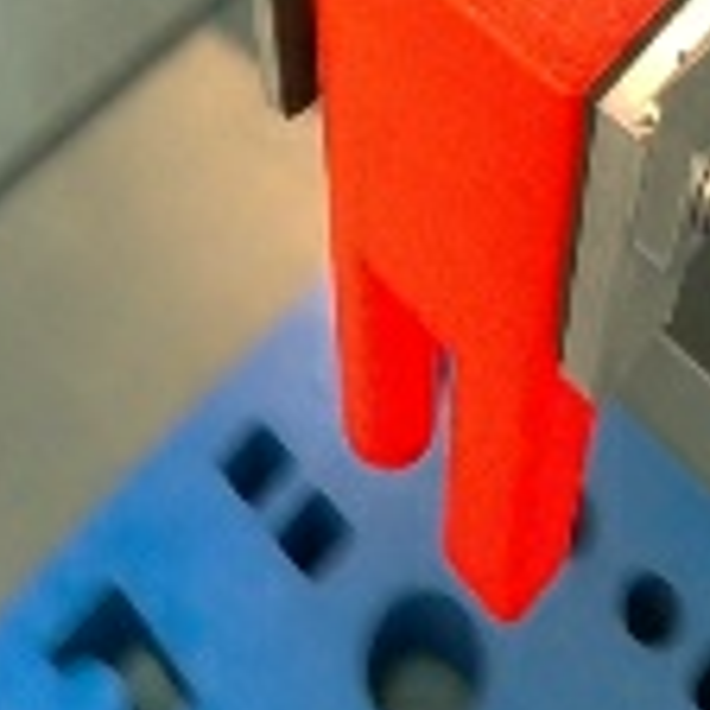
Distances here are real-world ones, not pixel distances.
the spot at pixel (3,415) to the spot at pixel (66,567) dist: 115 millimeters
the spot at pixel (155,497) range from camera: 390 millimeters
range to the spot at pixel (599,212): 114 millimeters
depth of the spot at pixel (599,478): 378 millimeters
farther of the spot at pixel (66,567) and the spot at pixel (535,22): the spot at pixel (66,567)
